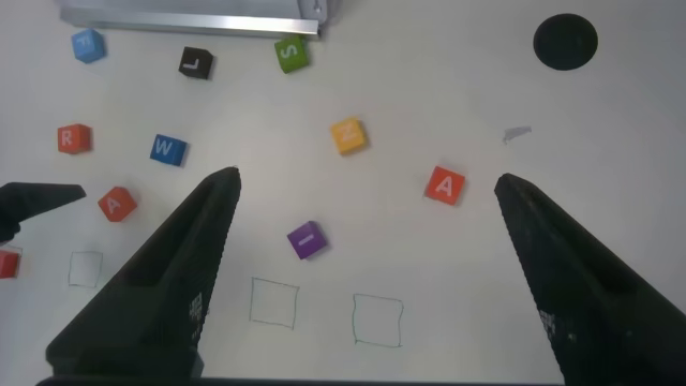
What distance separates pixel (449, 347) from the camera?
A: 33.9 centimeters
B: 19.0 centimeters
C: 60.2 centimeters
A
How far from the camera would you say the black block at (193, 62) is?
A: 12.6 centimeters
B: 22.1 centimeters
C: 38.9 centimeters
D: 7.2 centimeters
C
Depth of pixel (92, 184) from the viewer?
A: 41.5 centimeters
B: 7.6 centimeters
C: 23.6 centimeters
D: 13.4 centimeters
A
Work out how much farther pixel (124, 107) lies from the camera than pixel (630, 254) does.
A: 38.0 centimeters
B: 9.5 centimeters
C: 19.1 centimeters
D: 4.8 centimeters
B
